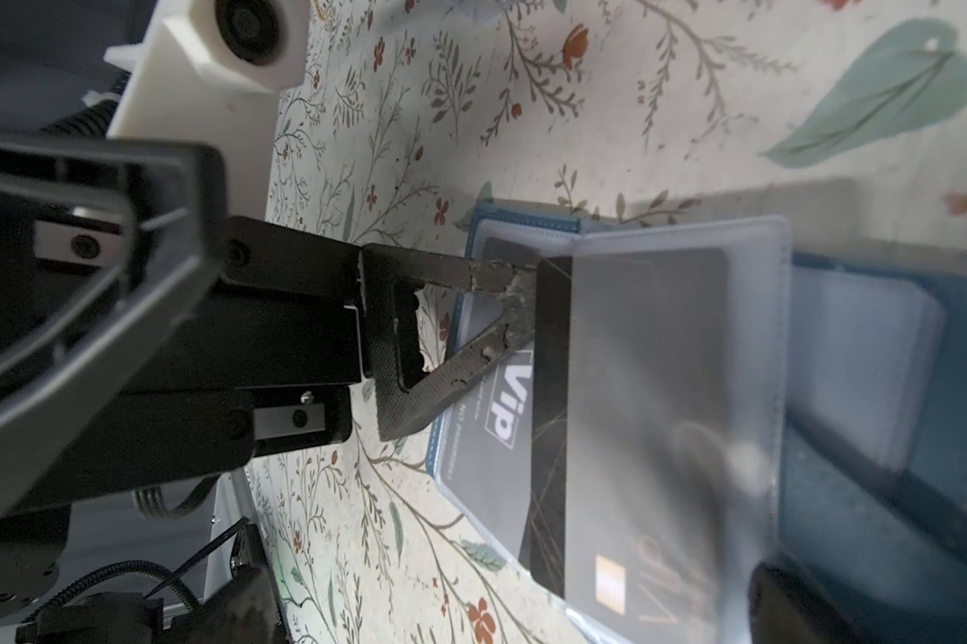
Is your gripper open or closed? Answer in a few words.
It looks closed or nearly closed.
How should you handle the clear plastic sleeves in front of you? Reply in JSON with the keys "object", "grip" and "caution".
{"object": "clear plastic sleeves", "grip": "pinch lightly by the edge", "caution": "turn them slowly so they don't tear or crease"}
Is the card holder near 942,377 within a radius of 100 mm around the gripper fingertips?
Yes.
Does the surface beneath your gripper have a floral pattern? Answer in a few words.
Yes, it does.
